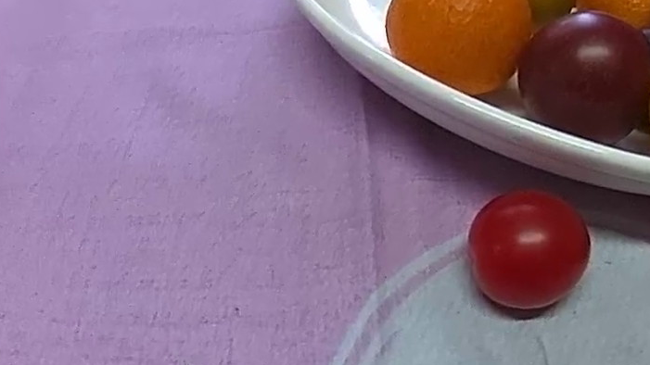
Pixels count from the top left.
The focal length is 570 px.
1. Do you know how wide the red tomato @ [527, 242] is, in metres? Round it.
approx. 0.03 metres
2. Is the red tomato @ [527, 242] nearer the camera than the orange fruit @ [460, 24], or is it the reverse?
the red tomato
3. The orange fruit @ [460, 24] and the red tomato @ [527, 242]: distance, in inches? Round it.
approx. 3 inches
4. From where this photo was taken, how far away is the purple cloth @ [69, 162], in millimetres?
approx. 166 millimetres
